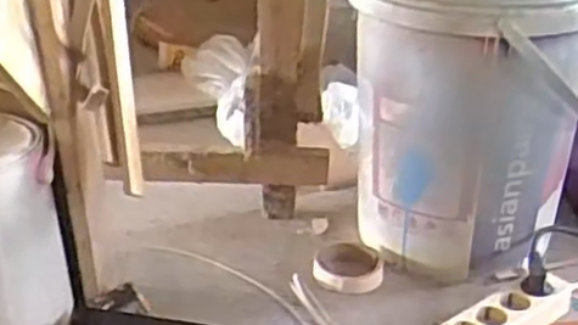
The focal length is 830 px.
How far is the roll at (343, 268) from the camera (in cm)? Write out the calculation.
Edges: (311, 269), (383, 269)
True size ≈ 9.5 cm
Size in pixels = 383 − 311 = 72 px
Distance from the camera = focal length × true size / size in pixels = 830 × 9.5 / 72 = 109.5 cm
